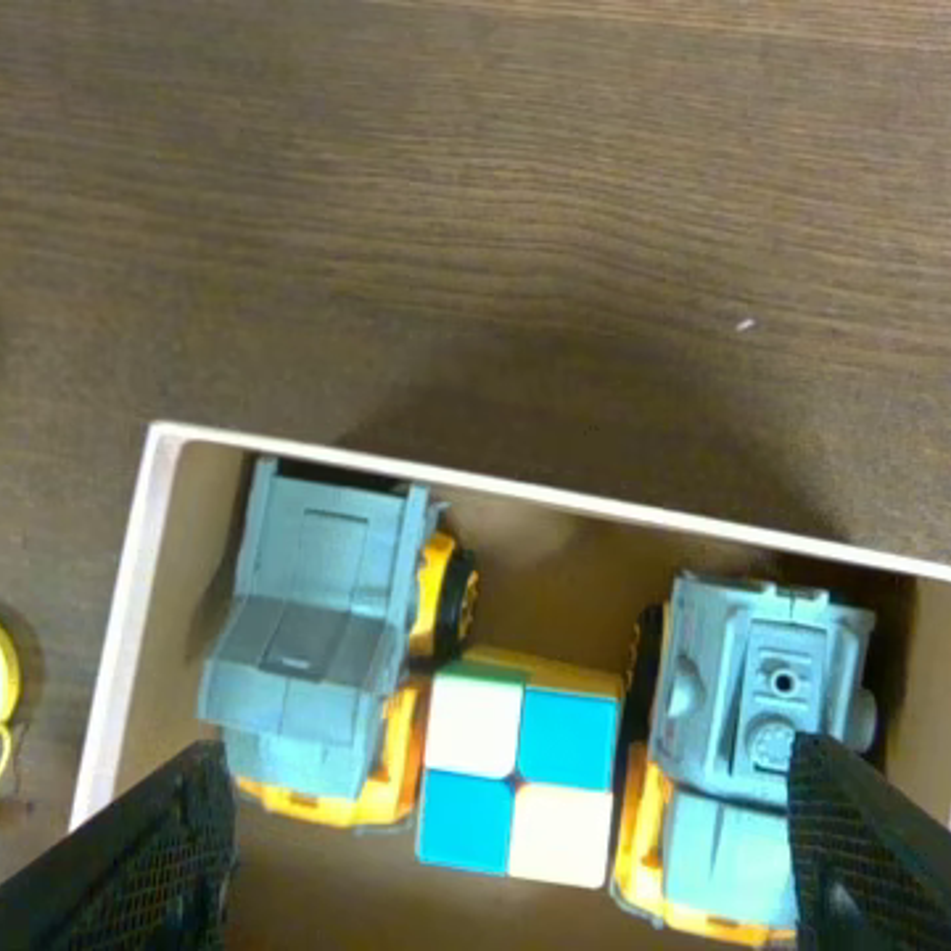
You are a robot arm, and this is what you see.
(1) If the image were rotated by 180 degrees, would the toy truck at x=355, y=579 lie to the left or right of the multicoloured puzzle cube at x=521, y=743?
Solution: Right
(2) If the toy truck tows the multicoloured puzzle cube at x=521, y=743 behind it, which way is the pair heading in the image, right or left?
Solution: Left
